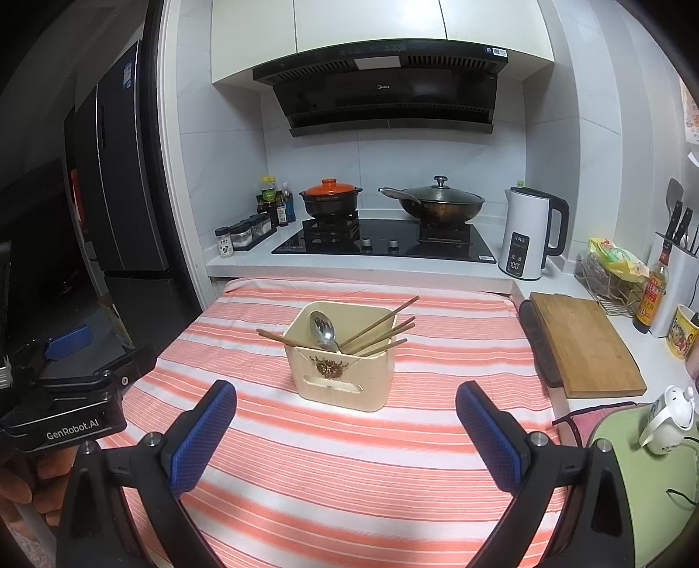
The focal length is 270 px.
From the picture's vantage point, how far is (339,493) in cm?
29.8

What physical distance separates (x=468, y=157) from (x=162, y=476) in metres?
1.312

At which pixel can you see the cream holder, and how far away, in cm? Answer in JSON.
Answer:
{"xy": [341, 372], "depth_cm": 37.9}

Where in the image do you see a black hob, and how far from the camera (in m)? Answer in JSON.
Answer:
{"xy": [385, 245], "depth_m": 0.894}

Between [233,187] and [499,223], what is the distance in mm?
1215

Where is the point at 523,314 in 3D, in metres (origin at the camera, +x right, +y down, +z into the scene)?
(0.417, 0.030, 0.527)

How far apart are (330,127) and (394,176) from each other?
0.371m

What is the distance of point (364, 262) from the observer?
2.600 feet

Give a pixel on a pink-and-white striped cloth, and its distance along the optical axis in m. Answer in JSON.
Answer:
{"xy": [350, 459], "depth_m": 0.344}

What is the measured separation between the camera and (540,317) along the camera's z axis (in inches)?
18.17

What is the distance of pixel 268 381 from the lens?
0.487 m

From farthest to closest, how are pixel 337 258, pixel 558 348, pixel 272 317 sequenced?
1. pixel 337 258
2. pixel 272 317
3. pixel 558 348

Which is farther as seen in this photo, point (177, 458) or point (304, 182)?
point (304, 182)

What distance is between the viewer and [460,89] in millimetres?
703

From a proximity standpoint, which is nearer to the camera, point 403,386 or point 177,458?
point 177,458

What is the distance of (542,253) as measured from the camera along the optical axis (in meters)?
0.585

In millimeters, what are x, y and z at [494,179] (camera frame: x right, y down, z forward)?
(680, -558, 995)

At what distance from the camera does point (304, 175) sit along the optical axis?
1.231 m

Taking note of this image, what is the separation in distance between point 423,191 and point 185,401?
934 mm

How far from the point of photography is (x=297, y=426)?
1.308ft
